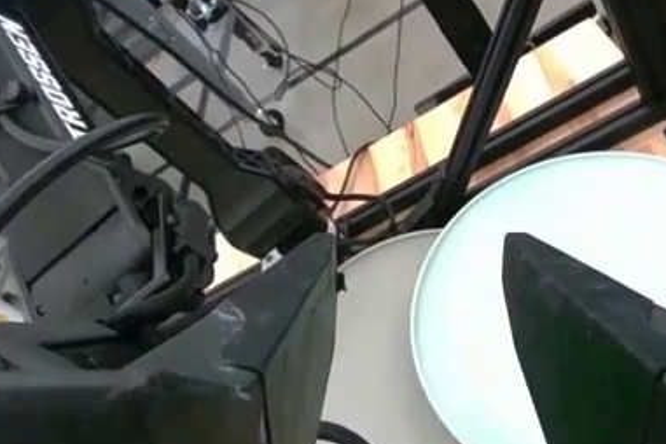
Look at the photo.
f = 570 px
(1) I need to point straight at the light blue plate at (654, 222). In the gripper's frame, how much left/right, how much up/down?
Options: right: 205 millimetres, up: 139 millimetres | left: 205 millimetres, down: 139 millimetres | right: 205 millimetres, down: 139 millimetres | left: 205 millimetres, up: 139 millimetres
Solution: right: 205 millimetres, down: 139 millimetres
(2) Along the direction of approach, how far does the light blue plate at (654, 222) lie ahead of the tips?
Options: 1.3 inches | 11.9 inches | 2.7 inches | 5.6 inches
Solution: 11.9 inches
